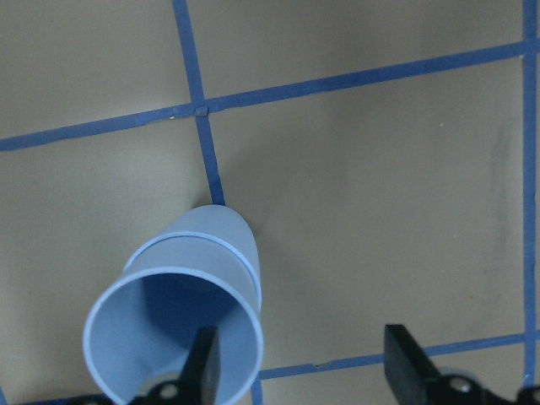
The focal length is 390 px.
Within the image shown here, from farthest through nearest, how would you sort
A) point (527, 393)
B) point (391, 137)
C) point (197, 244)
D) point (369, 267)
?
point (369, 267), point (391, 137), point (197, 244), point (527, 393)

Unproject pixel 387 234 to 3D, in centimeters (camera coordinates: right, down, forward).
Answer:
(9.3, 2.6, 31.4)

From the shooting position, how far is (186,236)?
207 millimetres

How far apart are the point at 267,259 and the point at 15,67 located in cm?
23.7

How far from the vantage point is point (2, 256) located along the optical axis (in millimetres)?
324

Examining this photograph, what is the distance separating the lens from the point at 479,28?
0.273 metres

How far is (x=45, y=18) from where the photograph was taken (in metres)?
0.276

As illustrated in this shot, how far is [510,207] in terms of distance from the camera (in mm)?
307

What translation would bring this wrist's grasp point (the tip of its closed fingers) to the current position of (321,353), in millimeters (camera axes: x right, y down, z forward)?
(31, 75, 184)

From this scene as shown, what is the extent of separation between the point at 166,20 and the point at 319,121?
129mm

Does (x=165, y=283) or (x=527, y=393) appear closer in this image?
(x=527, y=393)

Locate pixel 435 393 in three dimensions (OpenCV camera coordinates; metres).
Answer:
(0.044, 0.051, 0.105)

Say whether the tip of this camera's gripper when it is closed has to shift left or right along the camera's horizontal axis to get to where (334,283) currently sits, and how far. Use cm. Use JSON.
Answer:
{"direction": "right", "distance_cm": 4.0}

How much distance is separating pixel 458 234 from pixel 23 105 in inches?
13.75

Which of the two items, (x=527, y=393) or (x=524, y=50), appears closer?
(x=527, y=393)

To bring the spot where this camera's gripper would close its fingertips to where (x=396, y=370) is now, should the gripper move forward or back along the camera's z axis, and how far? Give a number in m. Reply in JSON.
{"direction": "back", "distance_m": 0.022}

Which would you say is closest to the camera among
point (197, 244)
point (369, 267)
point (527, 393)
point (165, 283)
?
point (527, 393)

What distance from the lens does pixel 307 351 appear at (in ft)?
1.126

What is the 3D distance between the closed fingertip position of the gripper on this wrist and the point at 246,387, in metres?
0.043

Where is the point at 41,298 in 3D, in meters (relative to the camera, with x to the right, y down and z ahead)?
(-0.196, 0.082, 0.334)

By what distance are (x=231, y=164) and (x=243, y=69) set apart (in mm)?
70

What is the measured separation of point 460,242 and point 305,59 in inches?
7.42

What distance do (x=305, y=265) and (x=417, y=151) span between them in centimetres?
12.5

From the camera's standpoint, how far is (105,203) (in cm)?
31.1

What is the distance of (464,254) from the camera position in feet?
1.042

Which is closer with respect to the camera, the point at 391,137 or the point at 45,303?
the point at 391,137

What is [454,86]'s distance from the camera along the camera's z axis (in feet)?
0.931
